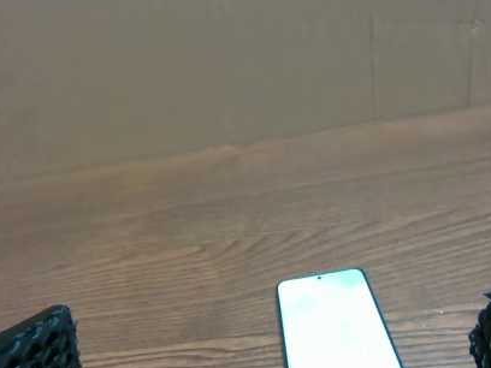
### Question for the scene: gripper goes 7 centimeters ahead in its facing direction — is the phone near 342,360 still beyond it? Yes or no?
yes

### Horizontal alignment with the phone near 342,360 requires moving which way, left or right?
The answer is right.

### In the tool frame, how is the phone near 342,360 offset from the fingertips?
It's 5.3 centimeters to the right, 14.6 centimeters down and 11.3 centimeters forward.

